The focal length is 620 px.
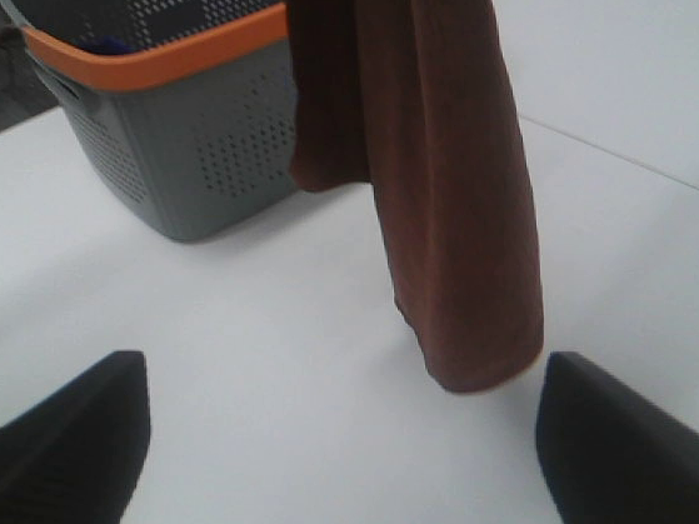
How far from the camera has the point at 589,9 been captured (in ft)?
2.268

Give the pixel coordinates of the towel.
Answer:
(444, 168)

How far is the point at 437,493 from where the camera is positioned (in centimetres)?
37.3

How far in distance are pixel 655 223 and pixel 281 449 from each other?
0.327m

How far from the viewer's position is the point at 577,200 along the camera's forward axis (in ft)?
1.662

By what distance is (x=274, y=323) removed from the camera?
45.1 centimetres

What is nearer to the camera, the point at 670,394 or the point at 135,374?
the point at 135,374

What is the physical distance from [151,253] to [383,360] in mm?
208

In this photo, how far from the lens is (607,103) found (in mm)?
586

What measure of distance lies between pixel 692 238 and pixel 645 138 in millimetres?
117

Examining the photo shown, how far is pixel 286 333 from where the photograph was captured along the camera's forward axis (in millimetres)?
445

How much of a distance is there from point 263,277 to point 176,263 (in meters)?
0.072

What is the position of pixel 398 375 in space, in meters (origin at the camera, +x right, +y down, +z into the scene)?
(0.032, 0.075, 0.420)

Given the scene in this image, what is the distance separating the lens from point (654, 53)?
633mm

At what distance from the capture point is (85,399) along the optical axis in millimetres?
95

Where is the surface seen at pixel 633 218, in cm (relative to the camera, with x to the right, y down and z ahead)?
(22.1, -3.4, 49.1)

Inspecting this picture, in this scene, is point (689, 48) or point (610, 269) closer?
point (610, 269)
